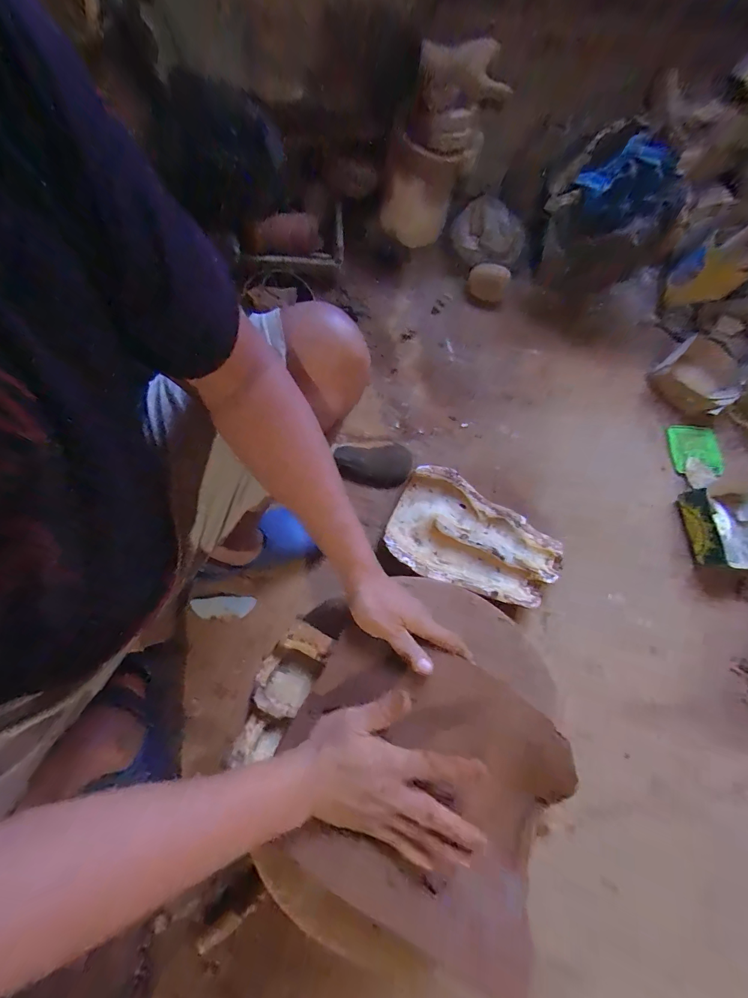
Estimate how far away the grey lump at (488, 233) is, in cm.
104.9
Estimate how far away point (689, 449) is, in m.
0.979
